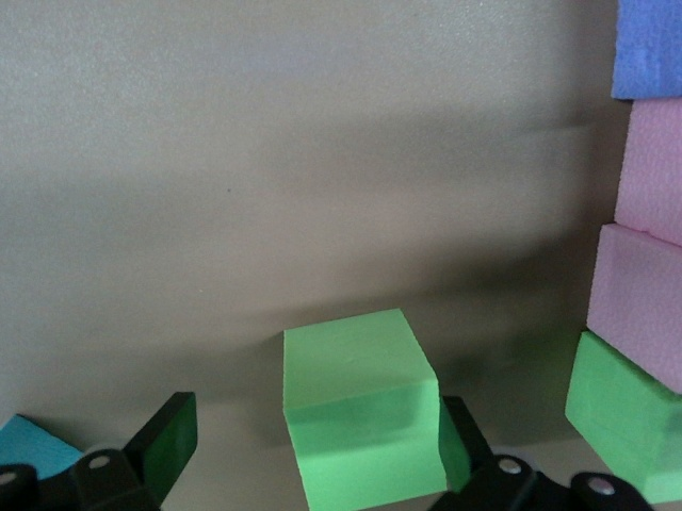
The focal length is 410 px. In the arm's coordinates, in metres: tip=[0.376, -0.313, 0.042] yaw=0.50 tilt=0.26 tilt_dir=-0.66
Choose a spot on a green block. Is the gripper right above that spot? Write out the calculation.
Green block: pixel (360, 383)
Spot straight below the gripper: (318, 416)
Error right in the image ≈ 0.017 m
Error up in the image ≈ 0.016 m
Image right, in the arm's axes = (cos(yaw), sin(yaw)) = (cos(0.50), sin(0.50)) = (0.878, 0.479)
Image up, in the arm's axes = (-sin(yaw), cos(yaw)) = (-0.479, 0.878)
Move = error right * image right + error up * image up = 0.017 * (0.878, 0.479) + 0.016 * (-0.479, 0.878) = (0.007, 0.022) m
New position = tip + move = (0.376, -0.313) + (0.007, 0.022) = (0.383, -0.291) m
Distance to move = sqrt(0.007^2 + 0.022^2) = 0.023 m
Lined up (within 0.02 m)? 0.023 >= 0.02, so no
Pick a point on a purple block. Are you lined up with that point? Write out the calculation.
Purple block: pixel (635, 300)
Spot straight below the gripper: (318, 416)
Error right in the image ≈ 0.147 m
Error up in the image ≈ 0.030 m
Image right, in the arm's axes = (cos(yaw), sin(yaw)) = (cos(0.50), sin(0.50)) = (0.878, 0.479)
Image up, in the arm's axes = (-sin(yaw), cos(yaw)) = (-0.479, 0.878)
Move = error right * image right + error up * image up = 0.147 * (0.878, 0.479) + 0.030 * (-0.479, 0.878) = (0.115, 0.097) m
New position = tip + move = (0.376, -0.313) + (0.115, 0.097) = (0.491, -0.216) m
Distance to move = sqrt(0.115^2 + 0.097^2) = 0.150 m
Lined up (within 0.02 m)? 0.150 >= 0.02, so no
